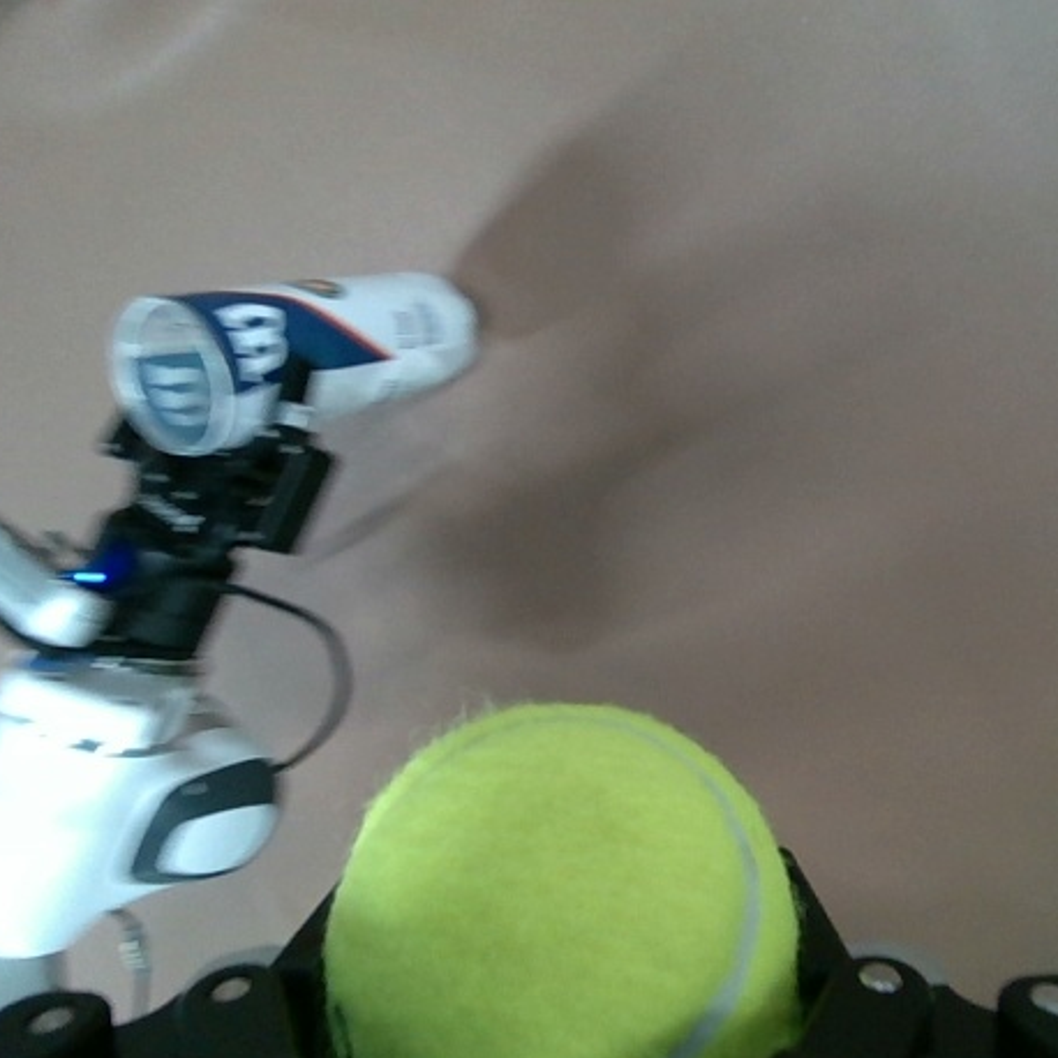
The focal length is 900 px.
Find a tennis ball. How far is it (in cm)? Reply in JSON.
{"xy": [567, 927], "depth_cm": 10.8}
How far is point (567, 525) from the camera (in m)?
0.684
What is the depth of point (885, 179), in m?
0.509
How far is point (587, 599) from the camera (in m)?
0.711
